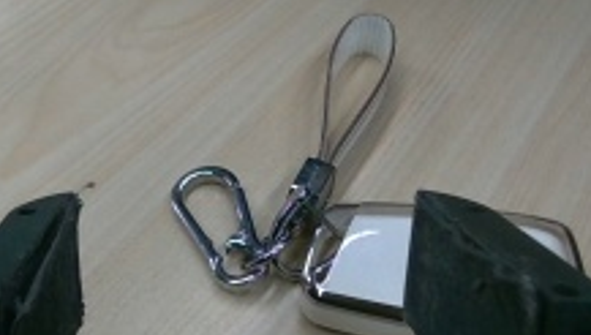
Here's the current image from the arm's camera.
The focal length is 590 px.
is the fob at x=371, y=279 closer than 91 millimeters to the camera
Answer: Nope.
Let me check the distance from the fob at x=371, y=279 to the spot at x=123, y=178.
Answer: 85 millimeters.
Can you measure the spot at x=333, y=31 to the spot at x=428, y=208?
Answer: 156 millimeters.
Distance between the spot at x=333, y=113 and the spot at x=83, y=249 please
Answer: 97 millimeters.
